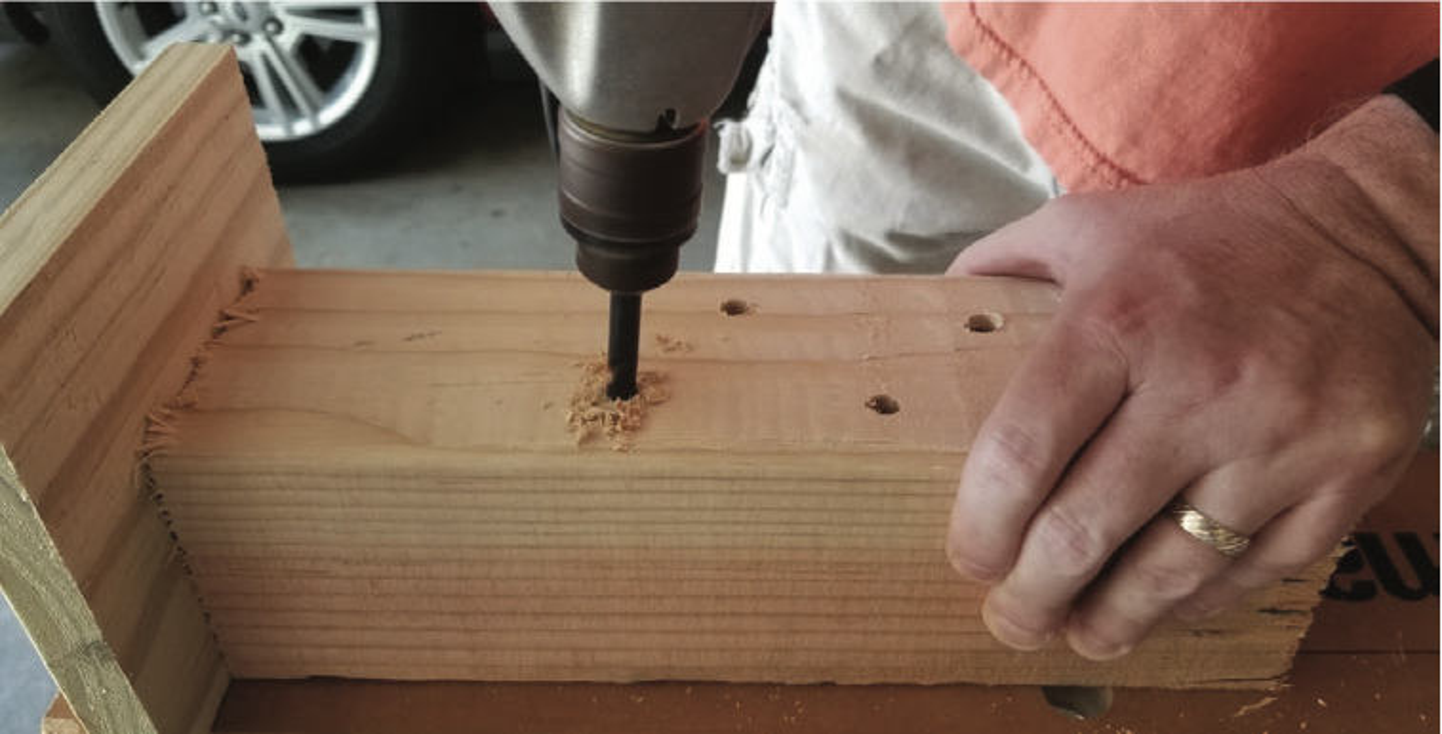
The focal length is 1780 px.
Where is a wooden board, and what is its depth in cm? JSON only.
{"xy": [606, 548], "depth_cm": 47.8}
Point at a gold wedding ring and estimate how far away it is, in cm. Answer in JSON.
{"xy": [1206, 529], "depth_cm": 45.9}
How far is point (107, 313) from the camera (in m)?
0.45
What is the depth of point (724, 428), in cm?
47.0
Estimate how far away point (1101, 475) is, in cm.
45.2
